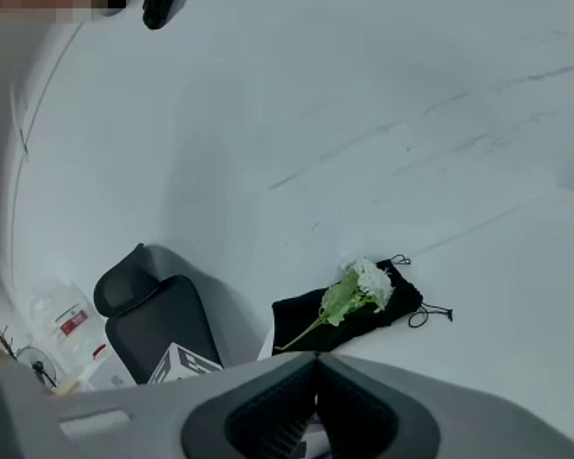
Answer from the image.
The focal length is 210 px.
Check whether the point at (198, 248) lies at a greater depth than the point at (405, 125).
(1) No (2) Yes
2
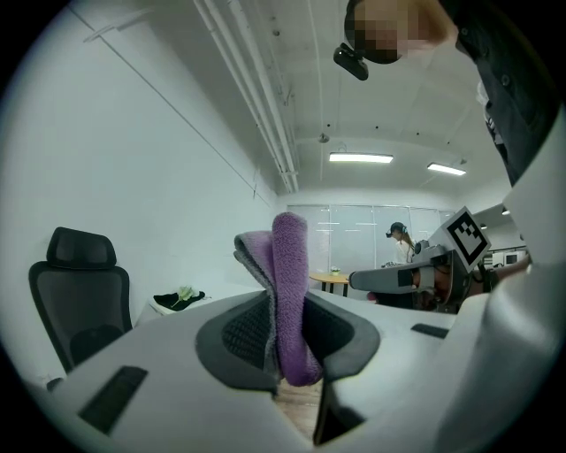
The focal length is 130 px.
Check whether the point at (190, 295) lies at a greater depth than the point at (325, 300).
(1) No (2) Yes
2
